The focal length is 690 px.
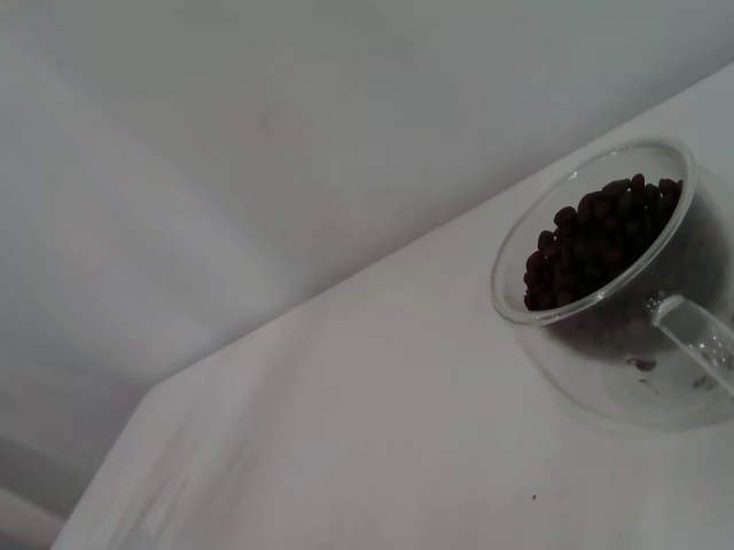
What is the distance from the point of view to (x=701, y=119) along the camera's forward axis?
1.303ft

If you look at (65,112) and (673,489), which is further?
(65,112)

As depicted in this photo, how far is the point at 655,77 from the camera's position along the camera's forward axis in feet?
1.490

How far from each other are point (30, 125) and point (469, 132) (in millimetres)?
401

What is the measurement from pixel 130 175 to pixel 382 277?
0.860 feet

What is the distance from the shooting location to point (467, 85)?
1.632 feet

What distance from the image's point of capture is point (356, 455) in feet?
1.466

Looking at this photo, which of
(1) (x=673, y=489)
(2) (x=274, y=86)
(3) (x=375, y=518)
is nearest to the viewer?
(1) (x=673, y=489)

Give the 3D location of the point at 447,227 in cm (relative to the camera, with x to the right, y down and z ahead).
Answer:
(5.9, -4.0, 56.3)

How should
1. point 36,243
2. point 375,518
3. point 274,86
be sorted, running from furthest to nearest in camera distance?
point 36,243 > point 274,86 > point 375,518

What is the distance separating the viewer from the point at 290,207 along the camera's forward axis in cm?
63.6

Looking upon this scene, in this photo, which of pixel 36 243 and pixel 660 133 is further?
pixel 36 243

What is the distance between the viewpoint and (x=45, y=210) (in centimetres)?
72.6

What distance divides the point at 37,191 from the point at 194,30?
29.4 centimetres

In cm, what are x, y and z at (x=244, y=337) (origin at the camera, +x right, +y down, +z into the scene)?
(-14.7, 6.9, 78.6)

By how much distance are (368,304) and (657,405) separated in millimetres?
330

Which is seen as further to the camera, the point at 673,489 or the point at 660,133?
the point at 660,133

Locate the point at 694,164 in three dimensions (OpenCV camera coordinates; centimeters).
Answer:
(17.0, -6.0, 37.3)

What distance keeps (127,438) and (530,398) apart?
691mm

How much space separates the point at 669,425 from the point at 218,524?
377 mm

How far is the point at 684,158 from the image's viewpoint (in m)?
0.380

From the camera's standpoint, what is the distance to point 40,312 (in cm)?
88.4

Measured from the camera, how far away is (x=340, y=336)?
58.8cm
